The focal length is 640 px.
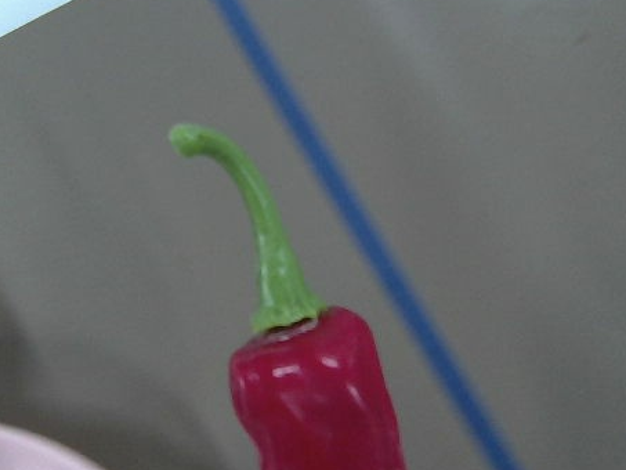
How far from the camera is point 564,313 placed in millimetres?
237

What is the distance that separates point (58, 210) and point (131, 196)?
0.031 meters

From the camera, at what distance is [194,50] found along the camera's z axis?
25.4cm

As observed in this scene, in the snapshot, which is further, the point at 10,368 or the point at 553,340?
the point at 10,368

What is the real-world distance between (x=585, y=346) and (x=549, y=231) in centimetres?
4.4

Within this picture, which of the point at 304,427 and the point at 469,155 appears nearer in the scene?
the point at 304,427

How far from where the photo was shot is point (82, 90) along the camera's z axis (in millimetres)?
258

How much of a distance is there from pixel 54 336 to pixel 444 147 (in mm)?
171

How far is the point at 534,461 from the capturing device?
23.7 centimetres

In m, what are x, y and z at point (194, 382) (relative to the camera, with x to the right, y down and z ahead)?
(-0.047, 0.058, 0.251)

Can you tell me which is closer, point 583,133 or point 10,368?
point 583,133

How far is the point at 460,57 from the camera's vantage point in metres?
0.243

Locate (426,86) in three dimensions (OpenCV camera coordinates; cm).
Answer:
(4.3, -5.6, 24.4)

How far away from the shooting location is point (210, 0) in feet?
0.833

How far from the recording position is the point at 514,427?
238 mm

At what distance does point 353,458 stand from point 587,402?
155 mm

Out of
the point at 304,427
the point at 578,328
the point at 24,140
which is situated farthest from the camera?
the point at 24,140

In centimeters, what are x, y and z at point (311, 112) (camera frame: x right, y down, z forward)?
(-0.1, -4.7, 24.8)

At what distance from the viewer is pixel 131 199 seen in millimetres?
254

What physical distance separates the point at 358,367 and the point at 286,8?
175 mm

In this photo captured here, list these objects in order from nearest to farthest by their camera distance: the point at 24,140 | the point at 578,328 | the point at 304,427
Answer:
the point at 304,427
the point at 578,328
the point at 24,140

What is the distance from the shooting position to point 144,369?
0.830 feet

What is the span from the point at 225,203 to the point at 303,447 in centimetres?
14.9
